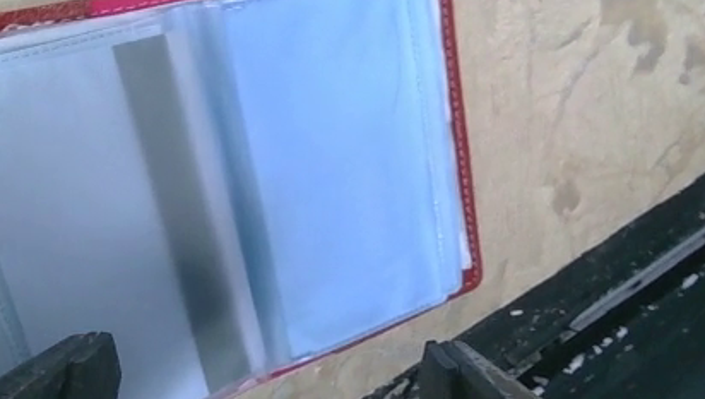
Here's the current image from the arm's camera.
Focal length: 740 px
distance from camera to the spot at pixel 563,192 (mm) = 259
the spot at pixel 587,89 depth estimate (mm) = 257
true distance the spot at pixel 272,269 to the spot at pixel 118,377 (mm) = 49
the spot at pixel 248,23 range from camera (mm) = 172
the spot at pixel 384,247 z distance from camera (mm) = 203
